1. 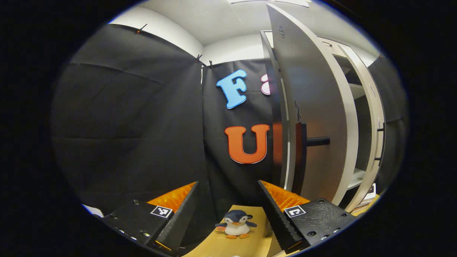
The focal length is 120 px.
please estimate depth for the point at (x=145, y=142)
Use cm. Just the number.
52.7

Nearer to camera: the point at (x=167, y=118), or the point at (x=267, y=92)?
point at (x=167, y=118)

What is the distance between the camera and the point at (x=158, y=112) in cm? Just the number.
61.1

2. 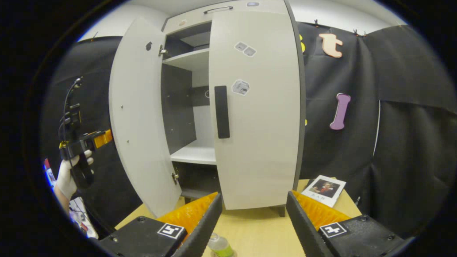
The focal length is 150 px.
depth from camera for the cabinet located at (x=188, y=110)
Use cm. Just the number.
70.9

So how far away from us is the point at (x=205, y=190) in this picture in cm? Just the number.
62.4

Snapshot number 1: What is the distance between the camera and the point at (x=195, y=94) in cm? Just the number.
90.4

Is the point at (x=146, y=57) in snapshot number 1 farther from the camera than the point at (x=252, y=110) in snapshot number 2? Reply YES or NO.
YES

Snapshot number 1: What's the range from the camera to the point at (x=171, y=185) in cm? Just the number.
61.8

